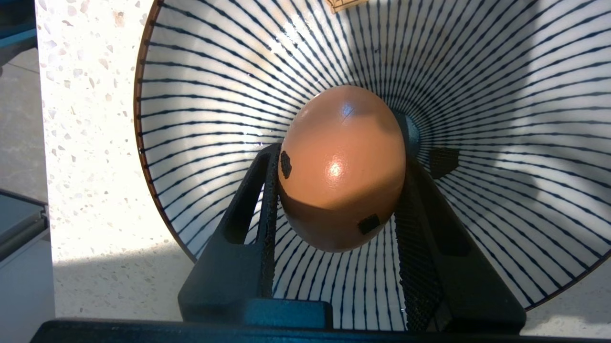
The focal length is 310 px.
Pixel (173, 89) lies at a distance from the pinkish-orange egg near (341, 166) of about 3 inches.
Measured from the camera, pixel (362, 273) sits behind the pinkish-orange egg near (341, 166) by 3 inches.
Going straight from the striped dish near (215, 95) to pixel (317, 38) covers 2 inches.
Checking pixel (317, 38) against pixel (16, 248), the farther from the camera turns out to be pixel (16, 248).
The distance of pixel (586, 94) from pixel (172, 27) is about 6 inches.
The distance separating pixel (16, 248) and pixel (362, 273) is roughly 51 inches.
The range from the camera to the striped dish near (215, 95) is 5 inches.
